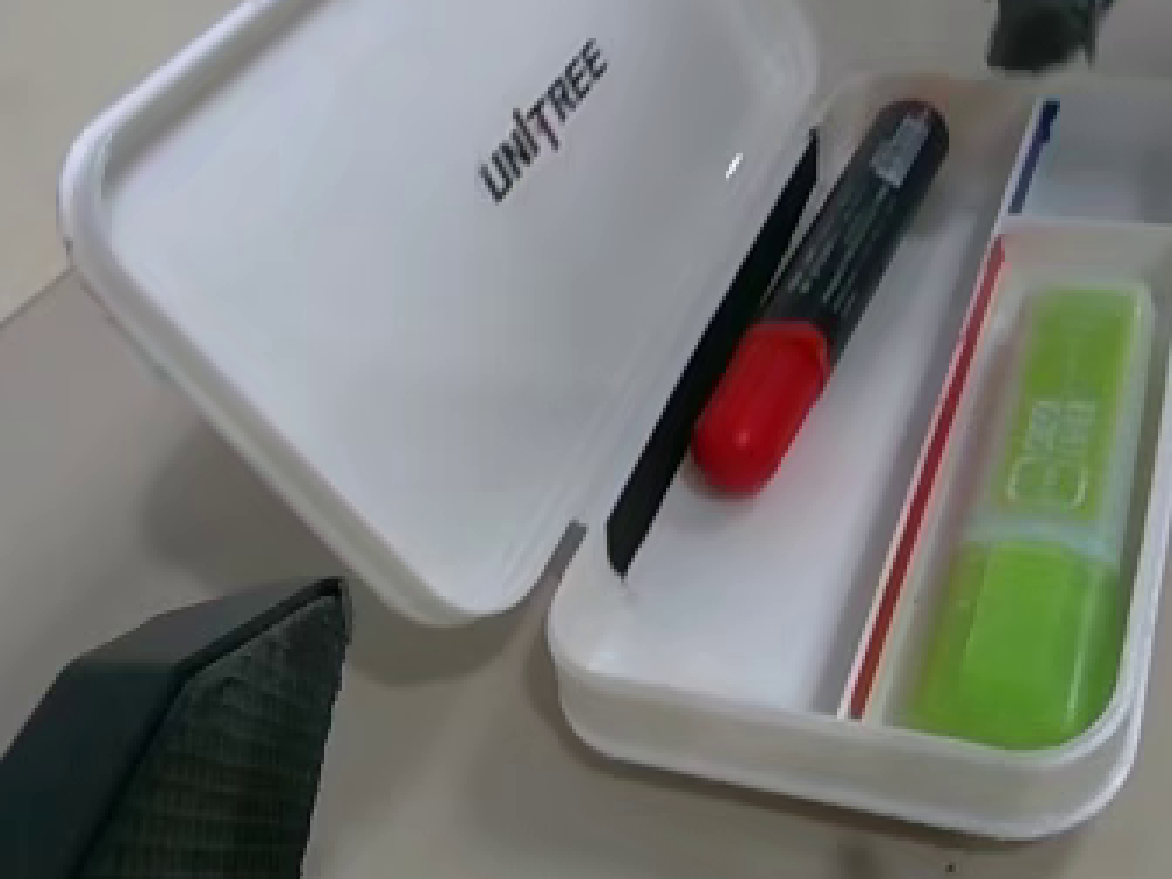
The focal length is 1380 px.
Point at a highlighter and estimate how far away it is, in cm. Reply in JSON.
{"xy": [1016, 671], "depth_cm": 19.2}
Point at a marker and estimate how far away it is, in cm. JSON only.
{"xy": [783, 364], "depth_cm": 24.9}
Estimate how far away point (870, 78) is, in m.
0.324
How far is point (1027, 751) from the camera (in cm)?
18.0
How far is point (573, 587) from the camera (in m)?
0.213
